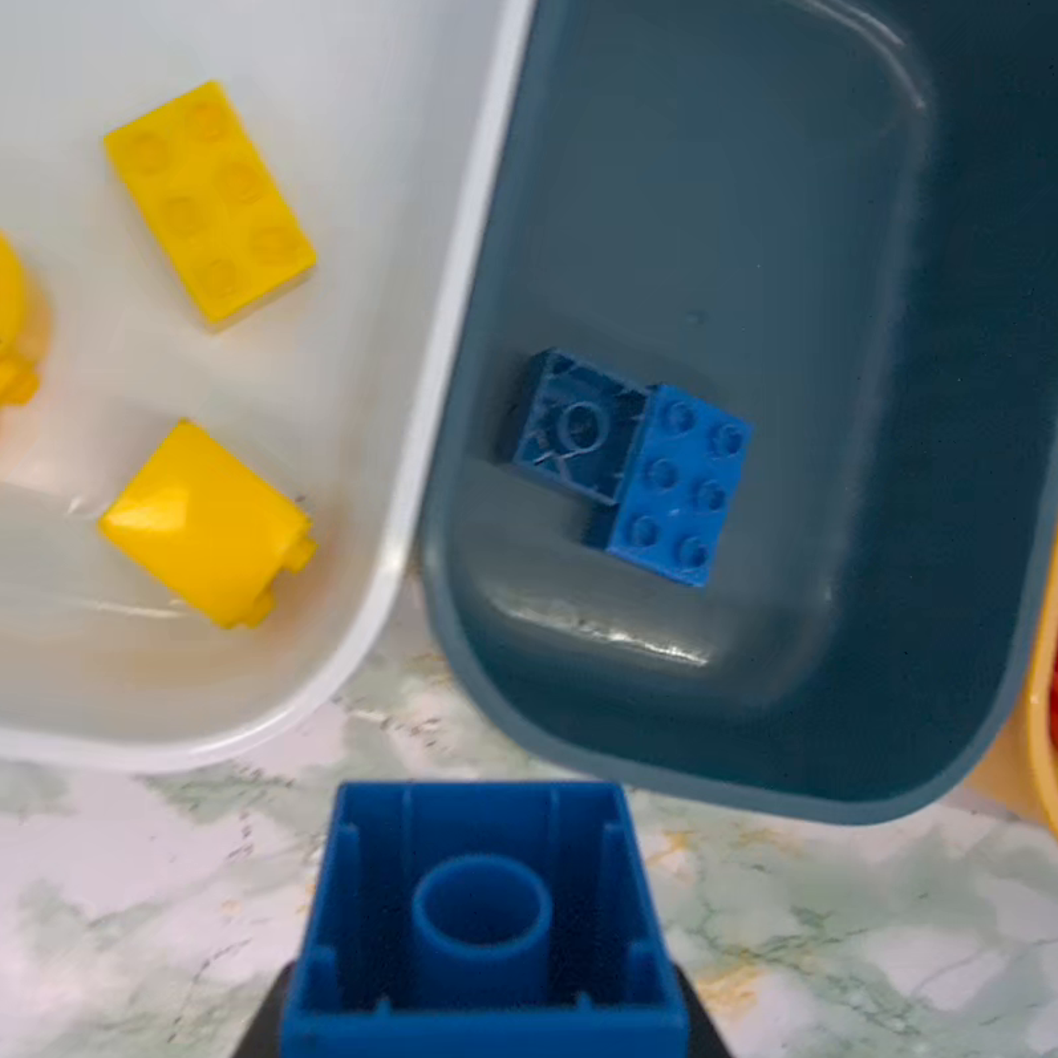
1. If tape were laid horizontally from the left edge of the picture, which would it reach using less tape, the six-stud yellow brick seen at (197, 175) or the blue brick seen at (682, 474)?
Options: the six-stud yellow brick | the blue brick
the six-stud yellow brick
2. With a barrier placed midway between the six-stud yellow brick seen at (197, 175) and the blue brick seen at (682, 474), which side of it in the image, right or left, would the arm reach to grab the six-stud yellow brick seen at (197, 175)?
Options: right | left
left
